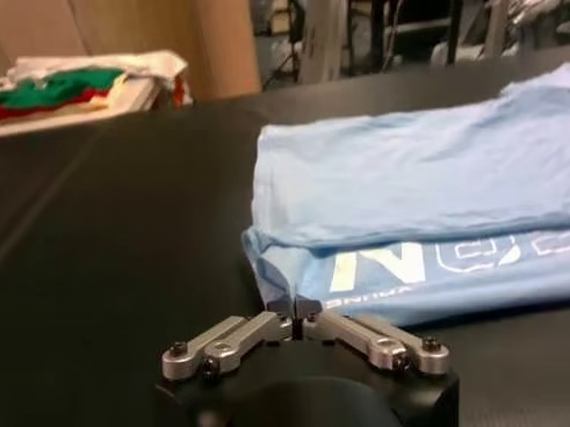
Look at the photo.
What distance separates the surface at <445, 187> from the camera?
12.7 inches.
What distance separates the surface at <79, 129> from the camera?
23.0 inches.
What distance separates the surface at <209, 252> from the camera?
12.0 inches.
